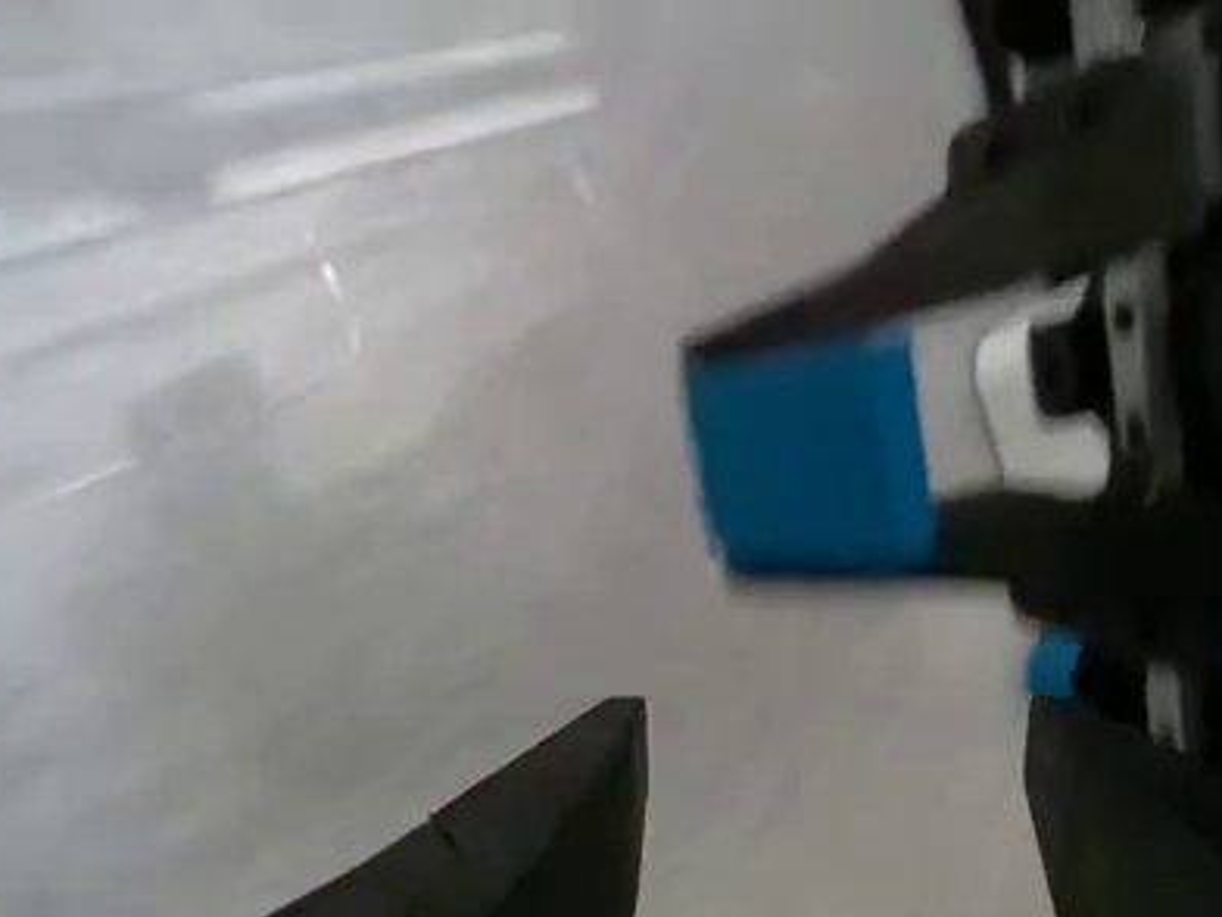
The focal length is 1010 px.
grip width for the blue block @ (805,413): 3.3 centimeters
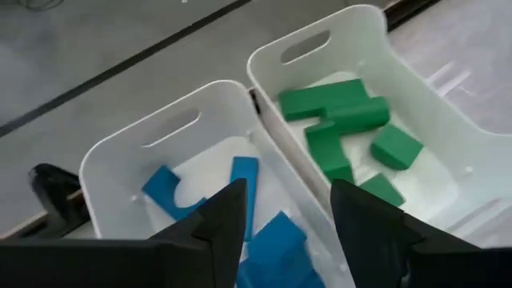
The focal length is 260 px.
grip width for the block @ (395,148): 3.8 centimeters
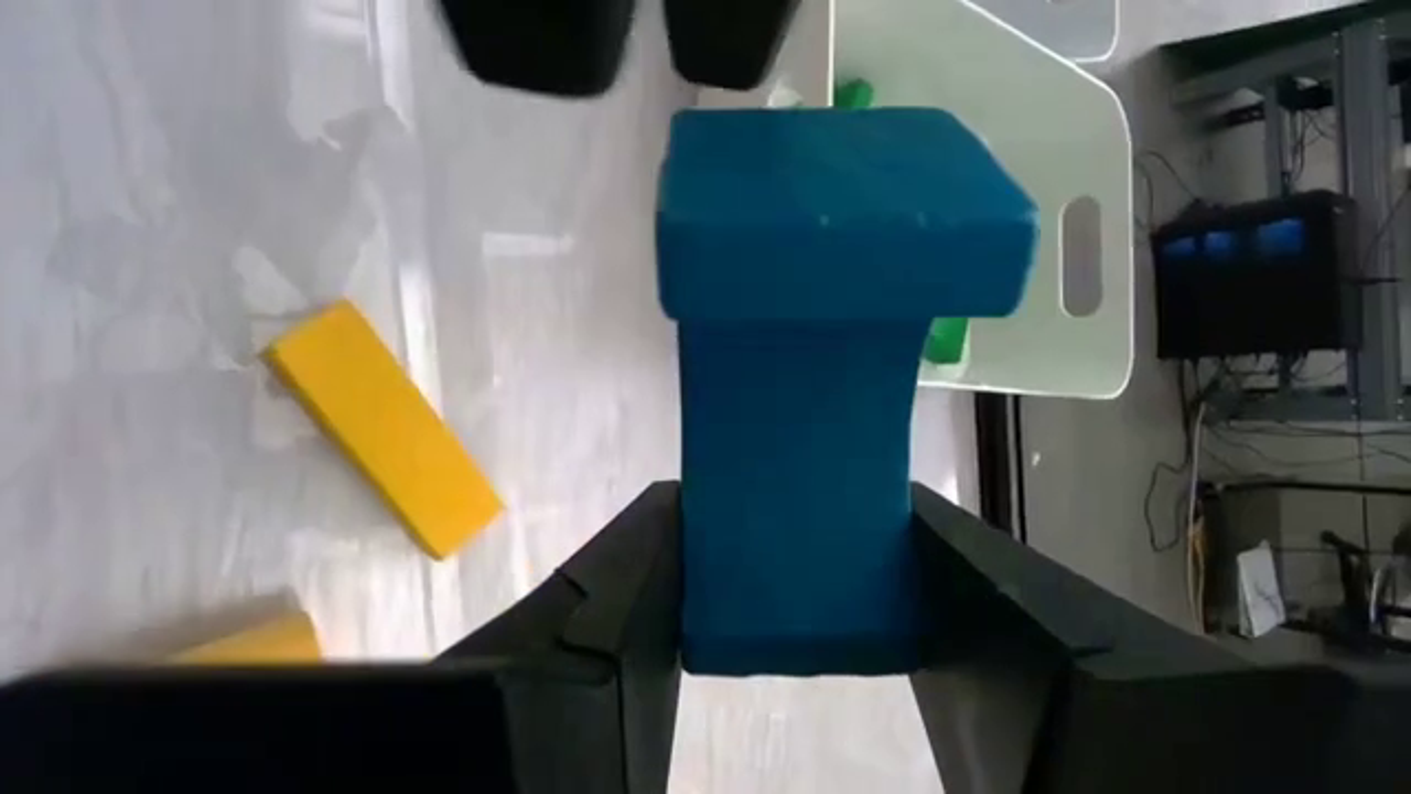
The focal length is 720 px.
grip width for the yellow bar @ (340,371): 2.5 centimeters
